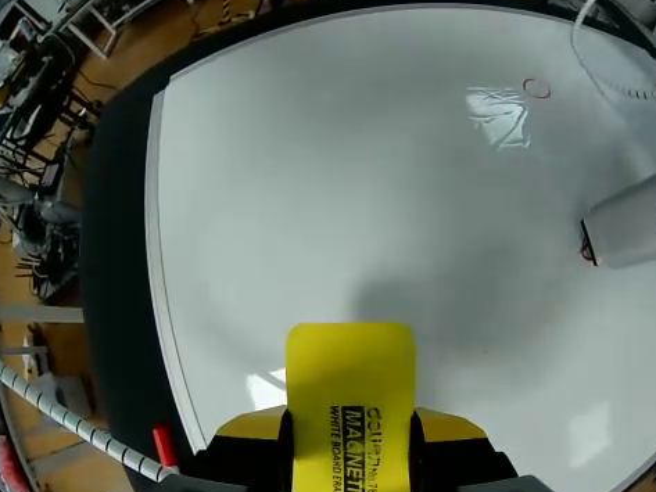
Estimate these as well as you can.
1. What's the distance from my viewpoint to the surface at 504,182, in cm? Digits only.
18.6
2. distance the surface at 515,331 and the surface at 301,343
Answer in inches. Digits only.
6.0
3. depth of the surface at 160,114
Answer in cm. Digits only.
26.4
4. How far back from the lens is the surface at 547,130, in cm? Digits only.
19.0
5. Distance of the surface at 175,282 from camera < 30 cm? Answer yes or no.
Yes.
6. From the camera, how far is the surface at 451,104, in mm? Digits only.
208
